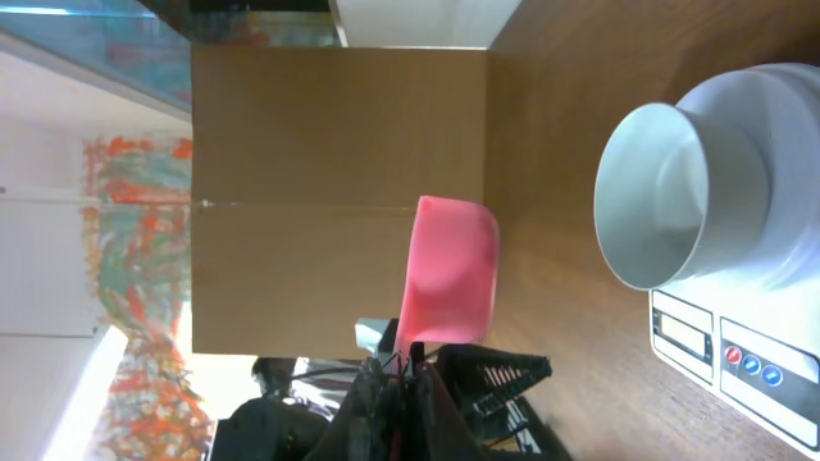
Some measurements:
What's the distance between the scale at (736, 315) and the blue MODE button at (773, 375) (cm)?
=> 3.8 cm
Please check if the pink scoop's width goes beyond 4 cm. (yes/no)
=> No
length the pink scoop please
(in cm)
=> 3.8 cm
